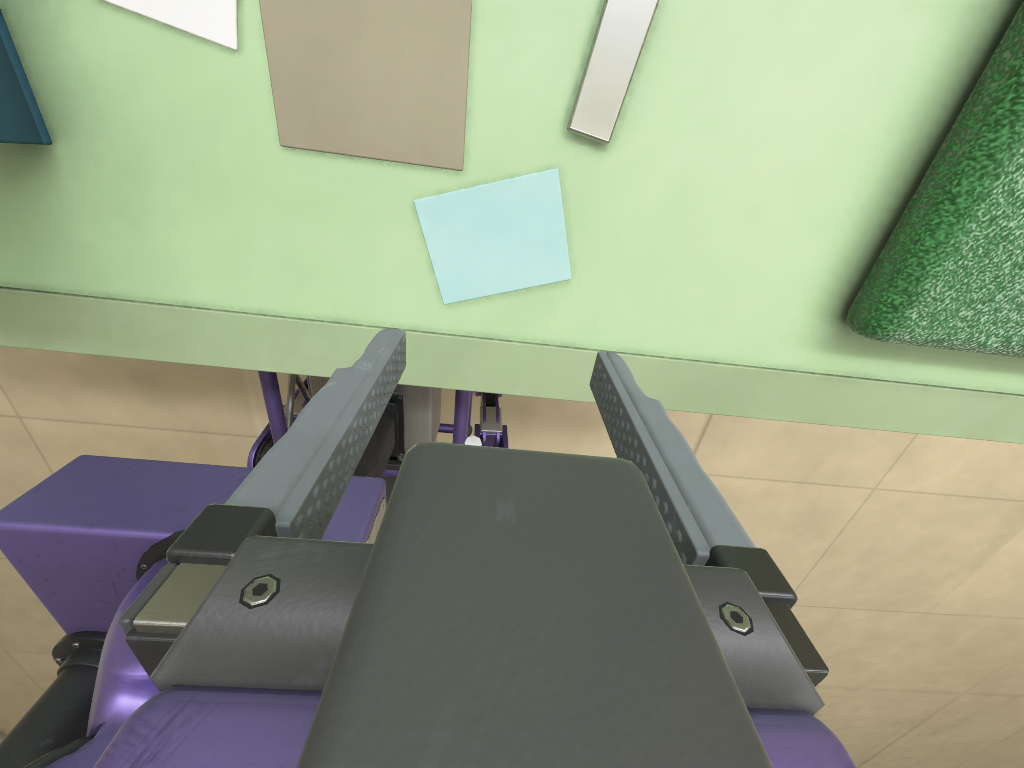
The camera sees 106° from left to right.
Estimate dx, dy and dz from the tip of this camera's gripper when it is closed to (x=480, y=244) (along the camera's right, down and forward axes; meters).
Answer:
(-0.022, -0.109, 0.167)

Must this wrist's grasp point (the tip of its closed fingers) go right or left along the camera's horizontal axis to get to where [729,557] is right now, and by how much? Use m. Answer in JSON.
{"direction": "right", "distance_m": 0.048}

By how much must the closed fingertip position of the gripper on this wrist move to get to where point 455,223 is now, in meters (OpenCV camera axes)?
(-0.043, -0.124, 0.158)

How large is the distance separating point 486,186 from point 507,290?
8.6cm

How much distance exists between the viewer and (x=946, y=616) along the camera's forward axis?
2042 mm

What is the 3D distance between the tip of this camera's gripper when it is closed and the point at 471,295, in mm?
204

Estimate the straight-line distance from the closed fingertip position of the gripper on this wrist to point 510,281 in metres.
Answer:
0.20

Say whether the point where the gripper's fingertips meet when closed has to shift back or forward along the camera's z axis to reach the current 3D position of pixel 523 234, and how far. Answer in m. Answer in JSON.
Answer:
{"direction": "forward", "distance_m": 0.163}

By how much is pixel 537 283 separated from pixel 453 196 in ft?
0.33

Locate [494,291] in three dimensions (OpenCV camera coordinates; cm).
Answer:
(-1.6, -8.4, 35.5)

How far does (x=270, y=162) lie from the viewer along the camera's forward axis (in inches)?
12.02

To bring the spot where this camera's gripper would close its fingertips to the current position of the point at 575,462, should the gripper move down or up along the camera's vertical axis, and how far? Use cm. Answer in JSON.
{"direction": "down", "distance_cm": 2.1}

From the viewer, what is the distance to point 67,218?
1.058 feet

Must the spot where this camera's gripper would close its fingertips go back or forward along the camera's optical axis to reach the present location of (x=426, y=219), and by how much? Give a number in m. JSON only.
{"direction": "forward", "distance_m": 0.156}

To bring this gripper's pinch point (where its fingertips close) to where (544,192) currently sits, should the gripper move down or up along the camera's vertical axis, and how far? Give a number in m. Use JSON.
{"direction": "up", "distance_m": 0.144}

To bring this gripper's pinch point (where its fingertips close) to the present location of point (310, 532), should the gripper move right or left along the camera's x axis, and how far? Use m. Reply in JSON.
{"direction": "left", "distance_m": 0.039}

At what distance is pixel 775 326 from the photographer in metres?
0.38

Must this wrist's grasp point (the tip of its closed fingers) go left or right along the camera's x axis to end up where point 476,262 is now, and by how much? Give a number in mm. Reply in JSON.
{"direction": "left", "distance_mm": 27}

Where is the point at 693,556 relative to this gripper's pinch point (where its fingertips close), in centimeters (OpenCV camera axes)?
(4.3, 4.7, -8.7)

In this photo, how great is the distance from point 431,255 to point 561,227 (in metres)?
0.11
